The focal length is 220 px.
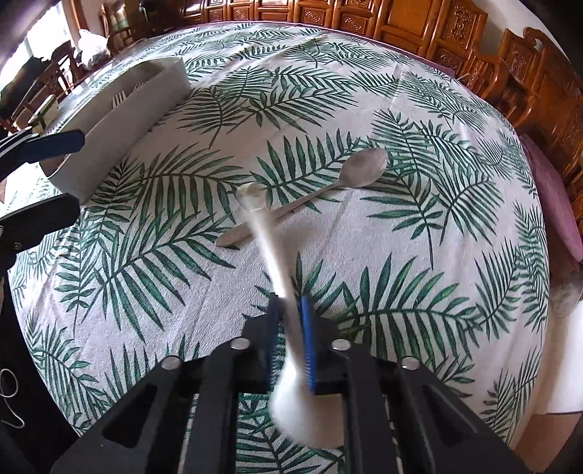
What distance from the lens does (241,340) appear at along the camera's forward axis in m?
0.080

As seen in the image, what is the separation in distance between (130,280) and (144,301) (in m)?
0.020

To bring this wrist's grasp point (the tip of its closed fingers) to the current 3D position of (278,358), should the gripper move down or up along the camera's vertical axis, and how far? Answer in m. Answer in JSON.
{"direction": "down", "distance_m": 0.028}

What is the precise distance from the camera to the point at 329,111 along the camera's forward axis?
7.78 inches

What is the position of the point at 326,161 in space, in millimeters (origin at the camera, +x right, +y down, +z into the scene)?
(29, -68, 170)

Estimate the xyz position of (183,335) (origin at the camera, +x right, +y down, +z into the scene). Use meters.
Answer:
(-0.065, 0.055, 0.119)

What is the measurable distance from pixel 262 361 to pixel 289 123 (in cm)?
19.5

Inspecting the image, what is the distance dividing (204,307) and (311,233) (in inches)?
3.24

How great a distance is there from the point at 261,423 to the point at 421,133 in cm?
29.5

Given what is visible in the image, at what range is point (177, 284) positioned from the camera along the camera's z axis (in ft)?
0.430

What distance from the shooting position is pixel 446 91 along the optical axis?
0.260 meters

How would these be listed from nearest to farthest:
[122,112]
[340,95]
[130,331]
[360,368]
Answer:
[360,368]
[130,331]
[122,112]
[340,95]

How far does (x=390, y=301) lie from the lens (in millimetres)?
129

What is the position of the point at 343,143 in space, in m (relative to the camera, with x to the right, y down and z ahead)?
(0.047, -0.090, 0.179)

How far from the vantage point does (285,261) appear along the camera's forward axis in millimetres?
136

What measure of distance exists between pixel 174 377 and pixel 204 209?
11.9 centimetres

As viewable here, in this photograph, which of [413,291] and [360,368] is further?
[413,291]

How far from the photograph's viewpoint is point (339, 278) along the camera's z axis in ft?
0.442

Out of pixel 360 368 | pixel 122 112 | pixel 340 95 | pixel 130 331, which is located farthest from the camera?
pixel 340 95

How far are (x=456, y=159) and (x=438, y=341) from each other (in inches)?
7.53

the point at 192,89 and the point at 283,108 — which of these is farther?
the point at 192,89

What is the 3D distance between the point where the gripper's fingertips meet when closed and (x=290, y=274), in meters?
0.020

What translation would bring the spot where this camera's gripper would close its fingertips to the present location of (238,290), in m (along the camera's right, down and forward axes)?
(-0.032, -0.010, 0.002)

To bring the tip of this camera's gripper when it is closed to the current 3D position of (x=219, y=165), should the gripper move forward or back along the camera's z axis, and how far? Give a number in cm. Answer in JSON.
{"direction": "forward", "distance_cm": 3.8}

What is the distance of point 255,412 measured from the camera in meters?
0.103

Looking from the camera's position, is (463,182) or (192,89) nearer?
(463,182)

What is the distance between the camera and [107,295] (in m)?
0.125
